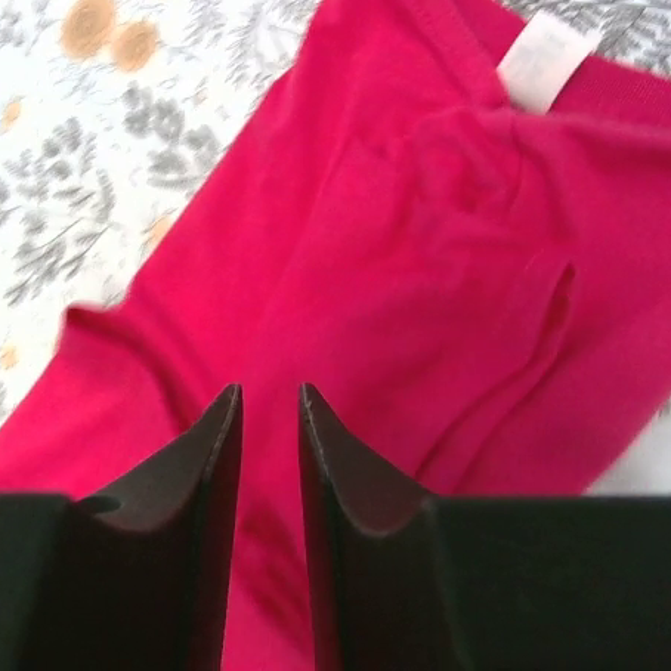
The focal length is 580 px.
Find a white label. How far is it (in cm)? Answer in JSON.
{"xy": [544, 56], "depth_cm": 20.2}
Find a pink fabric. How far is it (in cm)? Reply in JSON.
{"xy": [495, 280], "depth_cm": 19.6}
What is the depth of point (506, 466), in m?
0.187
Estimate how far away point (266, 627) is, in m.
0.212
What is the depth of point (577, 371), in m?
0.181
